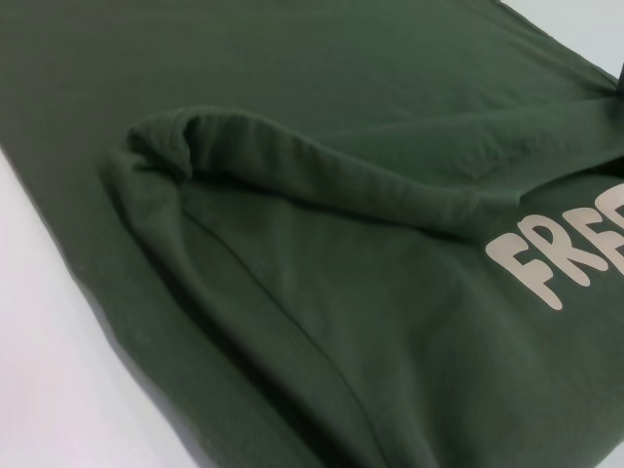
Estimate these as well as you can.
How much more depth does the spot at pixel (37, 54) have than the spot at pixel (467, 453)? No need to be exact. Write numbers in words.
eighty-nine millimetres
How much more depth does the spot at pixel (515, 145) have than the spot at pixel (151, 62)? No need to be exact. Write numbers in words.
seventy-two millimetres
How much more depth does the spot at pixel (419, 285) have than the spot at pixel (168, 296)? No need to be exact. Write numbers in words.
fifty-one millimetres
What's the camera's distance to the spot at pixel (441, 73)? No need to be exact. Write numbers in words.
four hundred fifty-five millimetres
